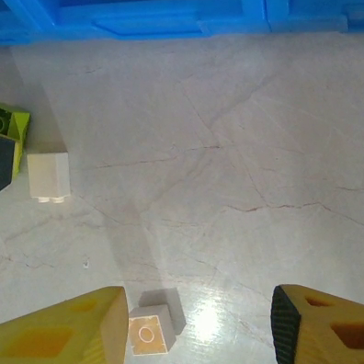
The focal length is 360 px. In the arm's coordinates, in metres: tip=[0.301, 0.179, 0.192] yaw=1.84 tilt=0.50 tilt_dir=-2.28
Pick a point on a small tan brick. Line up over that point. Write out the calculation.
Small tan brick: at (153, 329)
Where the gripper would land: (272, 205)
Gap right in the picture ≈ -0.090 m
Gap up in the picture ≈ -0.098 m
Picture right, in the arm's axes = (cos(yaw), sin(yaw)) = (cos(1.84), sin(1.84)) = (-0.266, 0.964)
Picture up, in the arm's axes = (-sin(yaw), cos(yaw)) = (-0.964, -0.266)
Move = gap right × picture right + gap up × picture up = -0.090 × (-0.266, 0.964) + (-0.098) × (-0.964, -0.266) = (0.118, -0.061) m
Target = tip + move = (0.301, 0.179) + (0.118, -0.061) = (0.419, 0.118) m
Distance to move = √(0.118² + (-0.061)²) = 0.133 m
Lined up before moving (within 0.02 m)? 0.133 ≥ 0.02, so no
